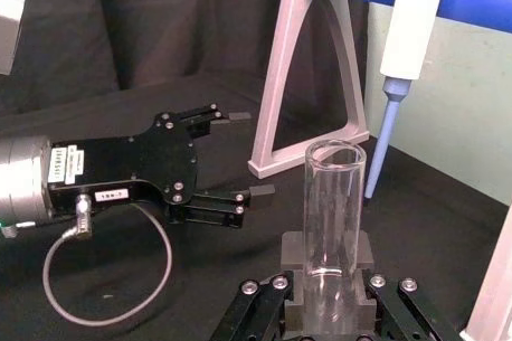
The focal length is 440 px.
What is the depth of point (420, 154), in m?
0.94
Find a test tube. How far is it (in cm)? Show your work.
Pixel: (342, 185)
Opposite edges: (304, 236), (358, 238)
Apparent span = sqrt((358 - 304)^2 + (238 - 236)^2) = 54 px
Real span: about 1.7 cm
Depth = focal length * real span / apparent span = 440 * 1.7 / 54 = 13.9 cm
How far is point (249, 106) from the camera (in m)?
0.65
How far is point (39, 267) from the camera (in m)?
0.37
